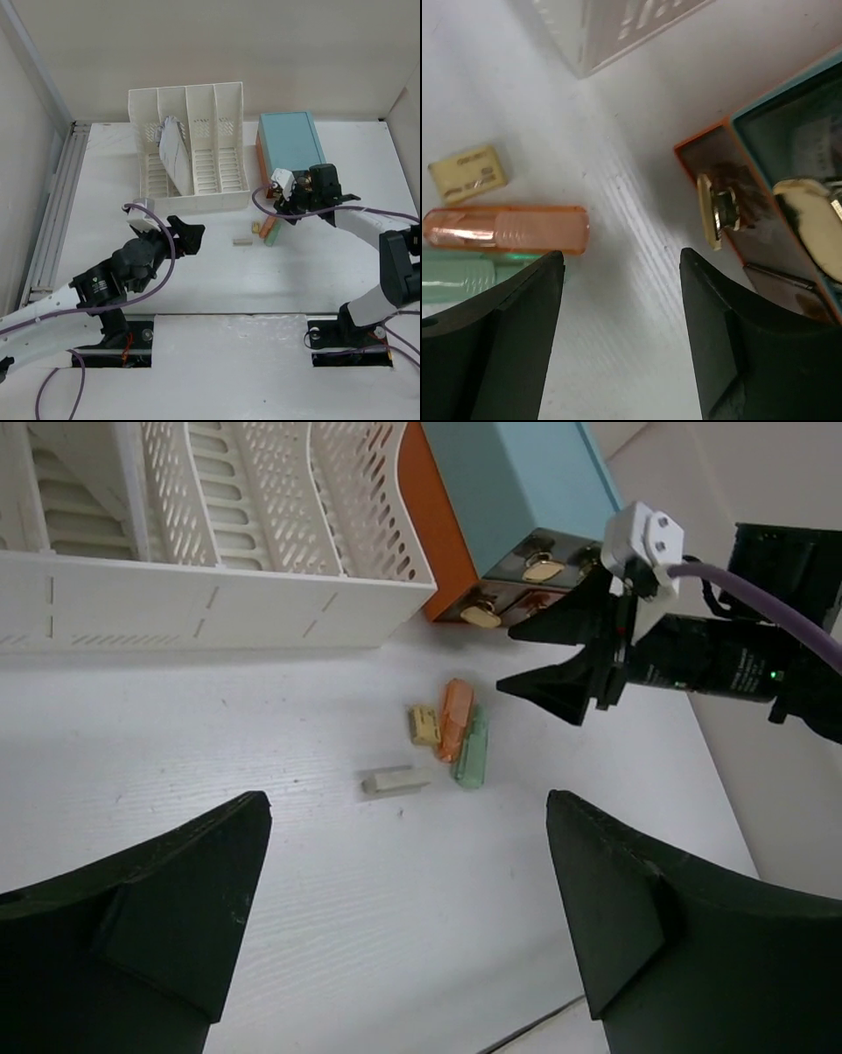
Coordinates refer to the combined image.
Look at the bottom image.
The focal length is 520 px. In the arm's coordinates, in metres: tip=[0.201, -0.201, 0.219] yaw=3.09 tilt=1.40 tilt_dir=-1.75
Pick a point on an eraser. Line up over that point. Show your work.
Eraser: at (424, 725)
Spot straight below the gripper: (217, 906)
Offset right in the image: about 0.139 m
Offset up in the image: about 0.158 m
Image right, in the arm's axes = (cos(yaw), sin(yaw)) = (cos(3.09), sin(3.09)) = (-0.999, 0.052)
Image up, in the arm's axes = (-sin(yaw), cos(yaw)) = (-0.052, -0.999)
Move = offset right * image right + offset up * image up = 0.139 * (-0.999, 0.052) + 0.158 * (-0.052, -0.999) = (-0.147, -0.151) m
Goal = tip + move = (0.201, -0.201) + (-0.147, -0.151) = (0.054, -0.352) m
Distance to move = sqrt((-0.147)^2 + (-0.151)^2) = 0.211 m
Lined up before the move (within 0.02 m)? 0.211 >= 0.02, so no
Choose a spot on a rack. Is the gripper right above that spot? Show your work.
Rack: at (197, 593)
Spot straight below the gripper: (217, 906)
Offset right in the image: about -0.057 m
Offset up in the image: about 0.158 m
Image right, in the arm's axes = (cos(yaw), sin(yaw)) = (cos(3.09), sin(3.09)) = (-0.999, 0.052)
Image up, in the arm's axes = (-sin(yaw), cos(yaw)) = (-0.052, -0.999)
Move = offset right * image right + offset up * image up = -0.057 * (-0.999, 0.052) + 0.158 * (-0.052, -0.999) = (0.049, -0.161) m
Goal = tip + move = (0.201, -0.201) + (0.049, -0.161) = (0.250, -0.362) m
Distance to move = sqrt(0.049^2 + (-0.161)^2) = 0.168 m
Lined up (within 0.02 m)? 0.168 >= 0.02, so no
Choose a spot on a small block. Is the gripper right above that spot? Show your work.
Small block: at (394, 779)
Spot straight below the gripper: (217, 906)
Offset right in the image: about 0.110 m
Offset up in the image: about 0.102 m
Image right, in the arm's axes = (cos(yaw), sin(yaw)) = (cos(3.09), sin(3.09)) = (-0.999, 0.052)
Image up, in the arm's axes = (-sin(yaw), cos(yaw)) = (-0.052, -0.999)
Move = offset right * image right + offset up * image up = 0.110 * (-0.999, 0.052) + 0.102 * (-0.052, -0.999) = (-0.115, -0.096) m
Goal = tip + move = (0.201, -0.201) + (-0.115, -0.096) = (0.086, -0.297) m
Distance to move = sqrt((-0.115)^2 + (-0.096)^2) = 0.150 m
Lined up (within 0.02 m)? 0.150 >= 0.02, so no
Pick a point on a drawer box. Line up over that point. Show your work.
Drawer box: at (507, 501)
Spot straight below the gripper: (217, 906)
Offset right in the image: about 0.135 m
Offset up in the image: about 0.300 m
Image right, in the arm's axes = (cos(yaw), sin(yaw)) = (cos(3.09), sin(3.09)) = (-0.999, 0.052)
Image up, in the arm's axes = (-sin(yaw), cos(yaw)) = (-0.052, -0.999)
Move = offset right * image right + offset up * image up = 0.135 * (-0.999, 0.052) + 0.300 * (-0.052, -0.999) = (-0.150, -0.293) m
Goal = tip + move = (0.201, -0.201) + (-0.150, -0.293) = (0.051, -0.494) m
Distance to move = sqrt((-0.150)^2 + (-0.293)^2) = 0.329 m
Lined up before the move (within 0.02 m)? 0.329 >= 0.02, so no
